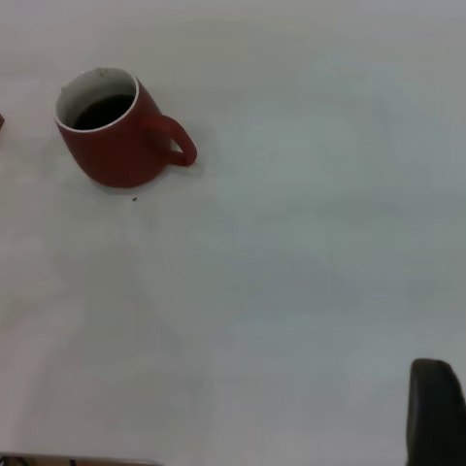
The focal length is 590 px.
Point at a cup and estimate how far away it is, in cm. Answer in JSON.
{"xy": [111, 147], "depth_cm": 53.6}
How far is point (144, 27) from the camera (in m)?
0.706
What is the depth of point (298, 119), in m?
0.619
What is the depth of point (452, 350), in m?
0.484
